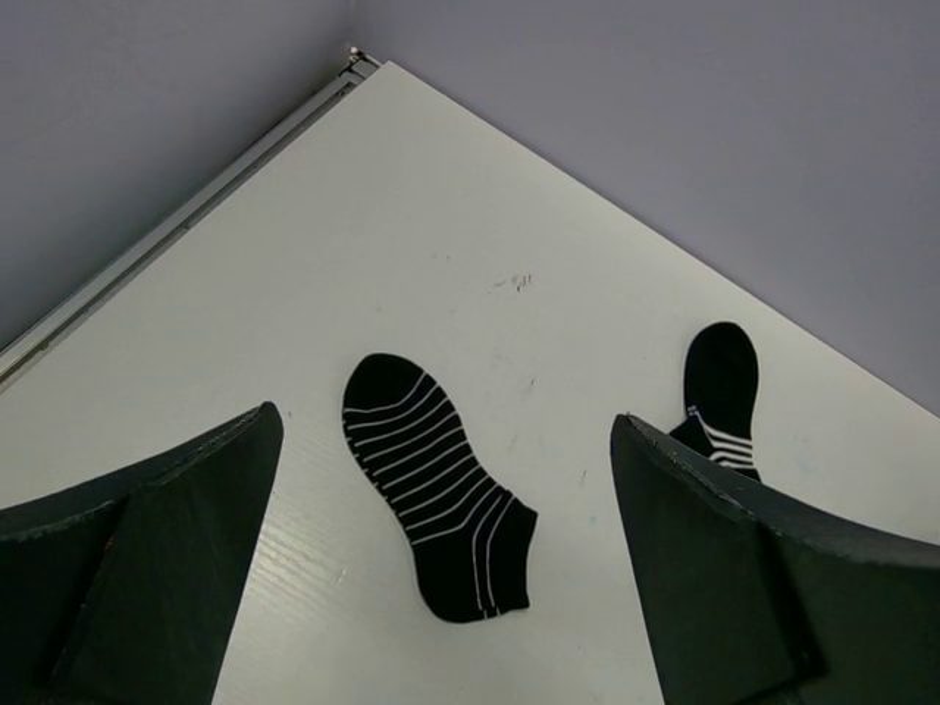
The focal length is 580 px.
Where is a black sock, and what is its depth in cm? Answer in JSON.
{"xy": [467, 529], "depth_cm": 40.8}
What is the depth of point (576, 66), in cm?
54.7
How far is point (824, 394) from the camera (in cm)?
60.4
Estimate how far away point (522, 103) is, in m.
0.601
